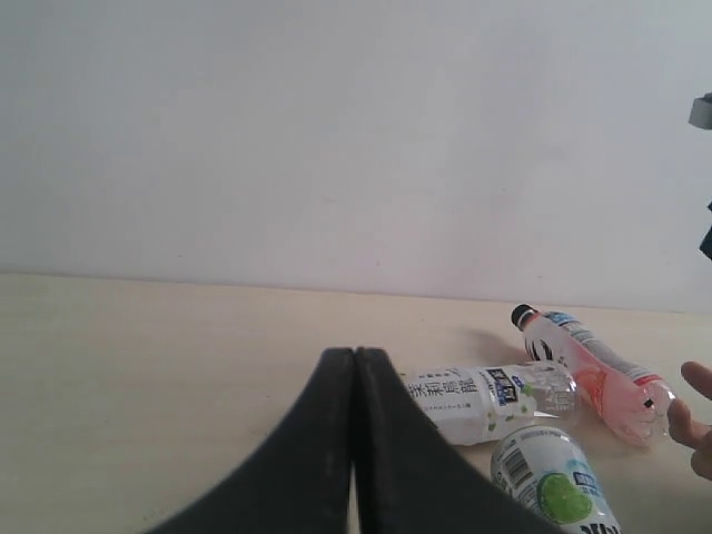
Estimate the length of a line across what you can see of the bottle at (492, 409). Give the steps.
True span: about 5.9 cm
Edges: (489, 367), (495, 439)
Apparent span = sqrt((495 - 489)^2 + (439 - 367)^2) = 72 px
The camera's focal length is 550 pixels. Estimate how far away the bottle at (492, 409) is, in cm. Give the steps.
Distance = focal length * true span / apparent span = 550 * 5.9 / 72 = 45.1 cm
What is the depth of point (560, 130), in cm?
70.2
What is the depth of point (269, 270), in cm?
69.9
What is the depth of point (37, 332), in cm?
53.2
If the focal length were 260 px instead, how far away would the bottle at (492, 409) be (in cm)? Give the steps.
Distance = focal length * true span / apparent span = 260 * 5.9 / 72 = 21.3 cm
